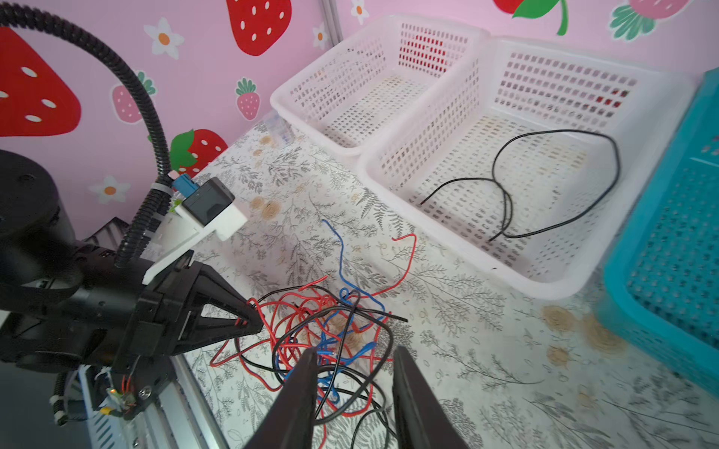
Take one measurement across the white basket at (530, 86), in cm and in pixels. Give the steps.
Physical span ≈ 26.7 cm
Opposite edges: (445, 91), (633, 202)
Span in the image = √((633 - 445)² + (202 - 91)²) = 218 px
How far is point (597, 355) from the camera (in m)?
0.266
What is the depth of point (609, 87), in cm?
35.1
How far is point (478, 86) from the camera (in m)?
0.442
